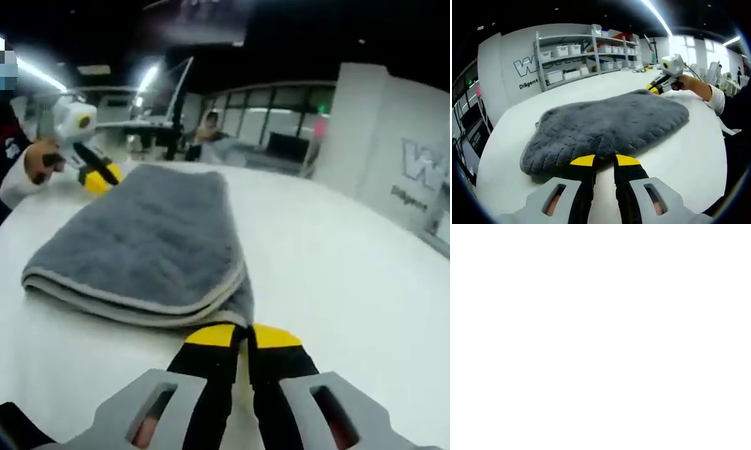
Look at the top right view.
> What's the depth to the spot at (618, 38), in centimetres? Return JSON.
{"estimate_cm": 341}
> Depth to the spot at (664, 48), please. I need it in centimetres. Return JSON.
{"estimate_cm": 374}
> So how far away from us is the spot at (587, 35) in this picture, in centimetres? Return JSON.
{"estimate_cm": 197}
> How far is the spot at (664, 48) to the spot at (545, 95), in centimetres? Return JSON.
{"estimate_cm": 586}
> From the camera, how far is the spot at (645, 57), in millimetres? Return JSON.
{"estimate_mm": 4512}
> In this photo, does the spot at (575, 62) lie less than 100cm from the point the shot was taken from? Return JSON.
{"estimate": false}
